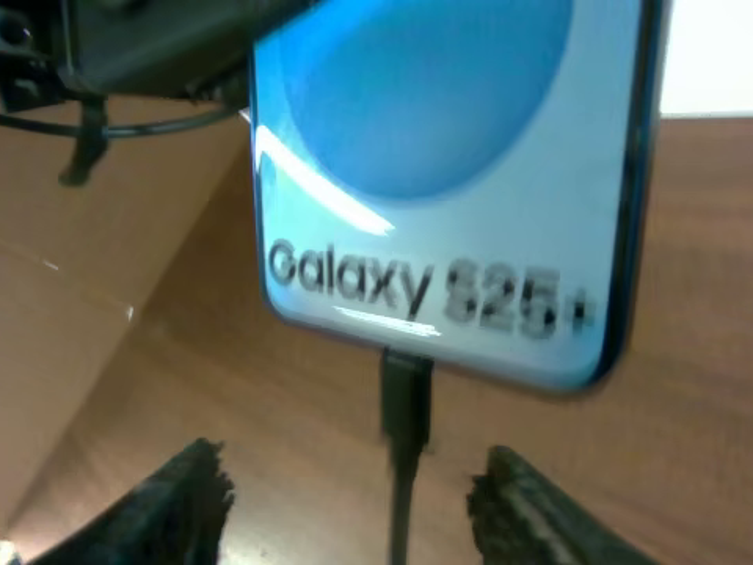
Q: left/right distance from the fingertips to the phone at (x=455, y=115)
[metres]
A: right: 0.015 m
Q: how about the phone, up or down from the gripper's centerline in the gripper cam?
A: up
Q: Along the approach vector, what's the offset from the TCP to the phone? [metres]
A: roughly 0.009 m
